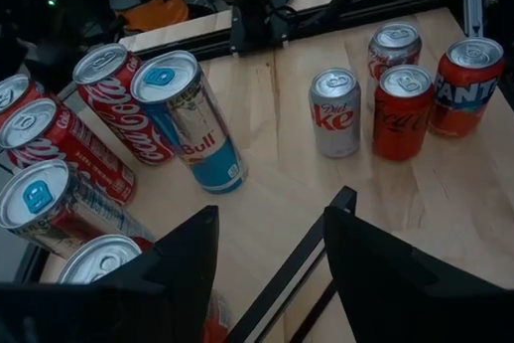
1. Is a left pan the correct fix for the orange Fanta being off-centre?
no
2. If the gripper drifted off the orange Fanta and ended up over the Diet Coke, which way did it drift, left or right?
left
